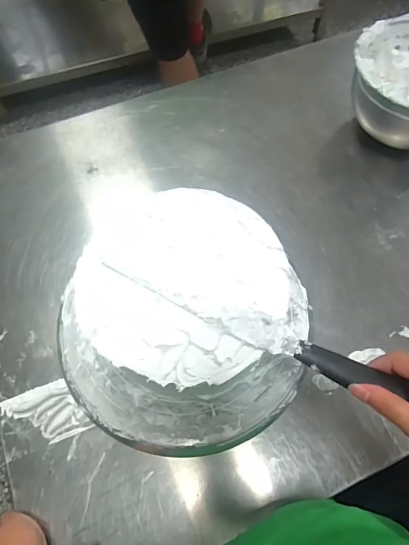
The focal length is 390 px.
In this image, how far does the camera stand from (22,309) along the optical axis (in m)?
0.607

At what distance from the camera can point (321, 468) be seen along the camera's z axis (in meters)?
0.505

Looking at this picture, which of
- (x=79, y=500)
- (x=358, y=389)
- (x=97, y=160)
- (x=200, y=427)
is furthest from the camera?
(x=97, y=160)

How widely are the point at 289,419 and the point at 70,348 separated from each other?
1.007 ft

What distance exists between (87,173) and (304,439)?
57.6 cm

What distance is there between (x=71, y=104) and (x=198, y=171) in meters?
1.369

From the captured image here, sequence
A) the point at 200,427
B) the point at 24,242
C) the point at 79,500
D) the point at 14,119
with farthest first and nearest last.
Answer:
the point at 14,119, the point at 24,242, the point at 79,500, the point at 200,427

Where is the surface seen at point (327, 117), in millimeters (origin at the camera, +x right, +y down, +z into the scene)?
(246, -312, 783)

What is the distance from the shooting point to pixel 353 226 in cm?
66.2

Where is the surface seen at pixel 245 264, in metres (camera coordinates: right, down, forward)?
(0.040, -0.007, 0.372)

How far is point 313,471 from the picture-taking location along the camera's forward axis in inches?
20.01

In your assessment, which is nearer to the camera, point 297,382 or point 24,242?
point 297,382

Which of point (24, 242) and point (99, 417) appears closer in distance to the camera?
point (99, 417)

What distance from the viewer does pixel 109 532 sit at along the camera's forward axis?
18.65 inches

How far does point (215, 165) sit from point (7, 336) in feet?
1.497

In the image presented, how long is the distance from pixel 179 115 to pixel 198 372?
0.626 meters

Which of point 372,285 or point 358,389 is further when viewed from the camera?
point 372,285

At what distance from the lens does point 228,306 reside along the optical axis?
35.1 centimetres

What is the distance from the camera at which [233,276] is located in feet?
1.196

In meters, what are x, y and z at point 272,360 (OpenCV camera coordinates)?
(0.075, 0.097, 0.430)

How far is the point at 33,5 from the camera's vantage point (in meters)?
2.237

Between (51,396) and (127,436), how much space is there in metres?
0.199

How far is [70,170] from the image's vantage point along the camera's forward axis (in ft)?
2.383
